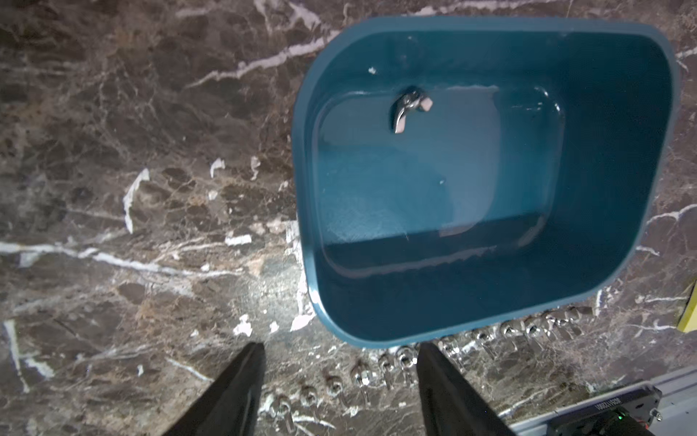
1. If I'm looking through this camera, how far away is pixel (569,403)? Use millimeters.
~325 millimeters
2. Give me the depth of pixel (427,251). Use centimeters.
~21.3 centimeters
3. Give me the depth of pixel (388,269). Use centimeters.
~20.7 centimeters
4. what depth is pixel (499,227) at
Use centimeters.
~22.4 centimeters
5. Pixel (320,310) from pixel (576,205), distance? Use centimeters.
~22.8 centimeters
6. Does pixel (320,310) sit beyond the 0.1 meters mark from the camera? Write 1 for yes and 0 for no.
1
